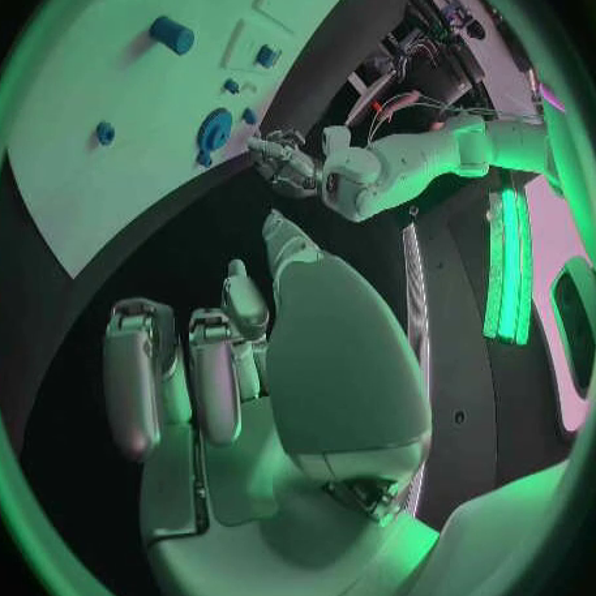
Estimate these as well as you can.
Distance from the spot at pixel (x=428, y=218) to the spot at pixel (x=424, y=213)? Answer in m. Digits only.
0.16
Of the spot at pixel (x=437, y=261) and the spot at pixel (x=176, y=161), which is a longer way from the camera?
spot at pixel (x=437, y=261)
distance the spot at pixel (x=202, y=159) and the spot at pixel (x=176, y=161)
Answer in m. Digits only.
0.05
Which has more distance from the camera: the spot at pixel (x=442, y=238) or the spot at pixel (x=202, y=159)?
spot at pixel (x=442, y=238)
